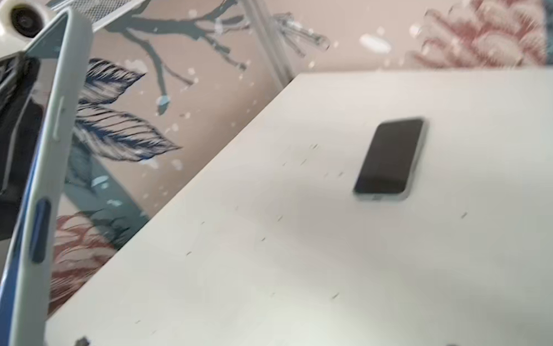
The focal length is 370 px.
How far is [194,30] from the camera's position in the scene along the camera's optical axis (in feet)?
2.58

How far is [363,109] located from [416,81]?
99mm

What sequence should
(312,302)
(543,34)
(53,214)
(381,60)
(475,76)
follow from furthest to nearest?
(381,60), (475,76), (543,34), (312,302), (53,214)

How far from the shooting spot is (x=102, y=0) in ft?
2.03

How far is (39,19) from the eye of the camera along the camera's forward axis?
26.0 centimetres

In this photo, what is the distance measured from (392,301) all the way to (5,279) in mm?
340

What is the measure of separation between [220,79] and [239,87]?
53mm

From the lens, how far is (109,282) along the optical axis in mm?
628

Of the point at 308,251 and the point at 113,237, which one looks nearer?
the point at 308,251

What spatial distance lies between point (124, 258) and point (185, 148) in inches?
10.08

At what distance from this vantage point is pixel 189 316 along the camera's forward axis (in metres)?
0.49

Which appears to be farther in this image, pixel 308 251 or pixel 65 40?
pixel 308 251

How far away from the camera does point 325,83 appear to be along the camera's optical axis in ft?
2.61

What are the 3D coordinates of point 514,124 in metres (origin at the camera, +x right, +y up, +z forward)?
(0.298, 0.059, 0.470)

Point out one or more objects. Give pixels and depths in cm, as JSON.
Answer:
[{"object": "pale case", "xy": [58, 113], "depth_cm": 14.2}]

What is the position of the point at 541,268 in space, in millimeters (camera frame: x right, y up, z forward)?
(234, -78, 340)

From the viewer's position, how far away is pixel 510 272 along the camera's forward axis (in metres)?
0.35

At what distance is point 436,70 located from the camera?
641mm
